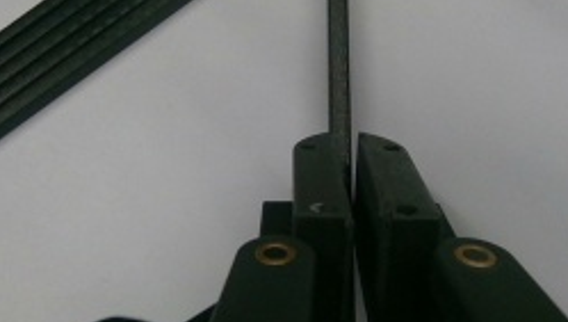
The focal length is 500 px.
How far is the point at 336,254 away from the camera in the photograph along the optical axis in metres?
0.077

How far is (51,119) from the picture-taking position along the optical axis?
5.43 inches

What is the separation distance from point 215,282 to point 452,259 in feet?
0.210

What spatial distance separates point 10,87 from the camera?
139mm

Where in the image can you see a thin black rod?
(338, 10)

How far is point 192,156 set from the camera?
130mm

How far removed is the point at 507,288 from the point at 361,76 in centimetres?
8.1

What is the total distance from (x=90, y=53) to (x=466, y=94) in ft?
0.343

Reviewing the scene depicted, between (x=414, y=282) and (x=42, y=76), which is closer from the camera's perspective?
(x=414, y=282)

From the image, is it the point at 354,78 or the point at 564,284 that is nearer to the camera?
the point at 564,284

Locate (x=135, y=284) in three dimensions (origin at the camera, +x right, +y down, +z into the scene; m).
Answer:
(-0.035, 0.029, 0.119)

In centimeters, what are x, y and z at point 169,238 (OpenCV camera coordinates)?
(-2.8, 1.9, 12.2)

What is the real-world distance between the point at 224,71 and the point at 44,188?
0.057 metres

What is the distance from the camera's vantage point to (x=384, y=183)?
0.082 m

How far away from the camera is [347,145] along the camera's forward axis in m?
0.110

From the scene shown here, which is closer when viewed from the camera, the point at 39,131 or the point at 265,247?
the point at 265,247

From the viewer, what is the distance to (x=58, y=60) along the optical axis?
0.140 meters

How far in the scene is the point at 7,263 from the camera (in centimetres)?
12.4
